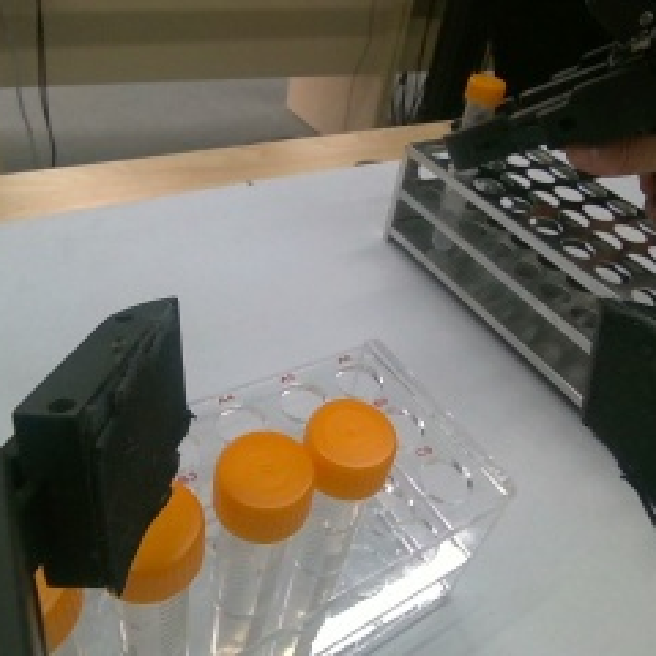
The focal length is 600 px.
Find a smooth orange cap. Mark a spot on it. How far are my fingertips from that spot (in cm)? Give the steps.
Where the fingertips would meet: pixel (375, 367), depth ~ 11.4 cm
Smooth orange cap: pixel (351, 435), depth ~ 13.1 cm
Ahead = object depth - fingertip depth = 13.1 - 11.4 = 1.7 cm
Right of the fingertips ~ -0.4 cm
Down from the fingertips ~ 1.6 cm
Distance = sqrt(ahead**2 + right**2 + down**2) = sqrt(1.7**2 + (-0.4)**2 + 1.6**2) = 2.4 cm
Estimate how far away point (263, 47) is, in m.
1.592
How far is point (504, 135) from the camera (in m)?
0.325
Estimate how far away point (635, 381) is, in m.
0.089
